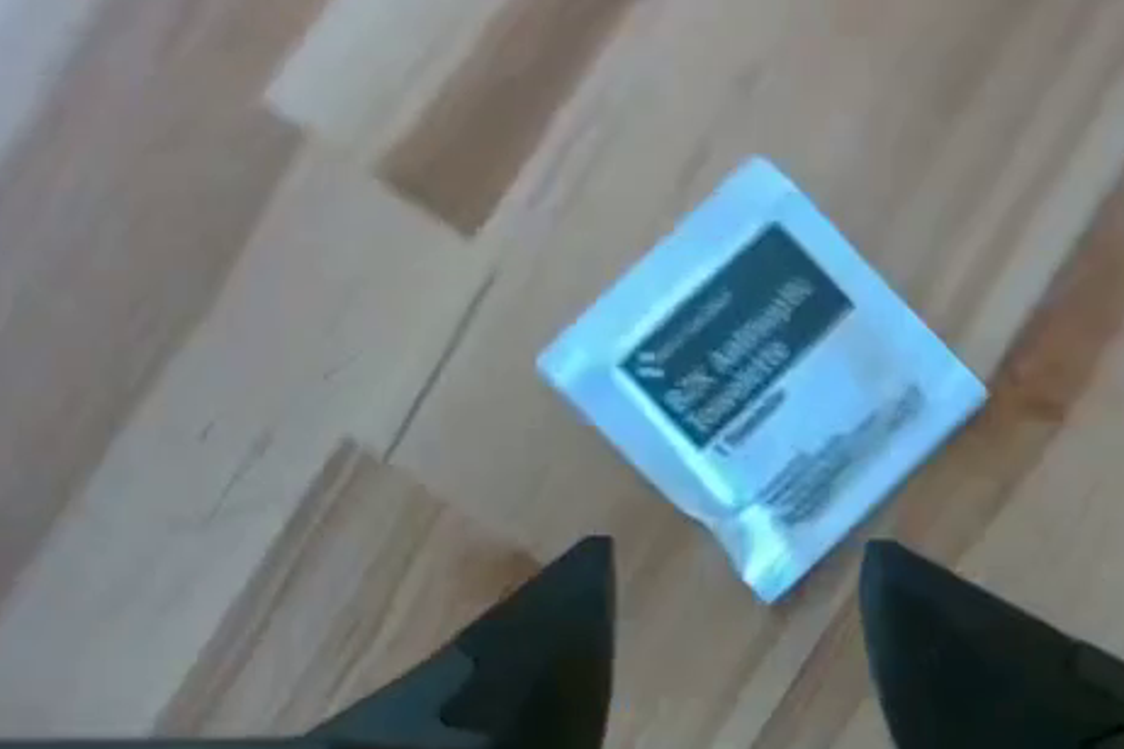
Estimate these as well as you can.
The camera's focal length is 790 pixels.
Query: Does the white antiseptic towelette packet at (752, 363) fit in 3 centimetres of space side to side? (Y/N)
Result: N
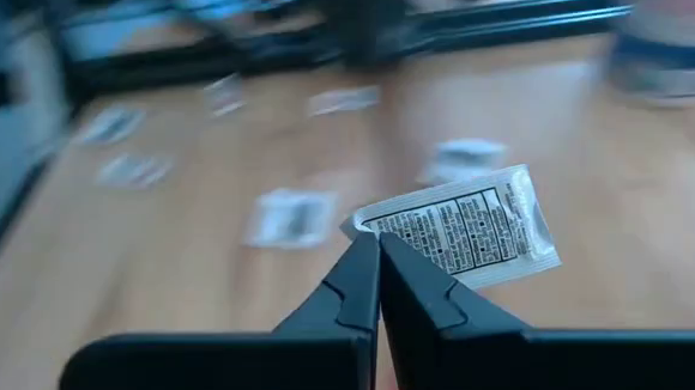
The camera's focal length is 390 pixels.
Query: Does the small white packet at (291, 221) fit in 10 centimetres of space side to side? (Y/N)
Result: Y
